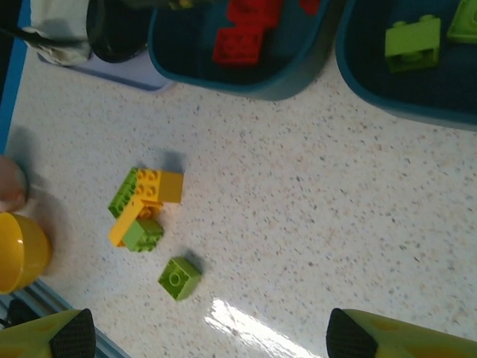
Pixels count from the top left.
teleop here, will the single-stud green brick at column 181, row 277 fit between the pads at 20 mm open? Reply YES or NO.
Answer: NO
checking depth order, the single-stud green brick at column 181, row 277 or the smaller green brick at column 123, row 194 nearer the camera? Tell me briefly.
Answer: The single-stud green brick, I think.
